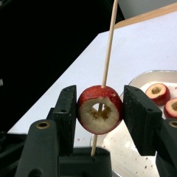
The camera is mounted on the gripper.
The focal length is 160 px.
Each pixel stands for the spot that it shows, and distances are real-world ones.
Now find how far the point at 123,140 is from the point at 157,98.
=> 69 millimeters
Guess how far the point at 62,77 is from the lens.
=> 529 millimeters
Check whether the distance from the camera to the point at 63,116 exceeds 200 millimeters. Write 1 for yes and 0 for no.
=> 0
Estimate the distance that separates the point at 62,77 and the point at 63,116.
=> 467 millimeters
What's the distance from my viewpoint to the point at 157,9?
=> 488 millimeters
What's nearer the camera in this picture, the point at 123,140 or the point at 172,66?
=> The point at 123,140
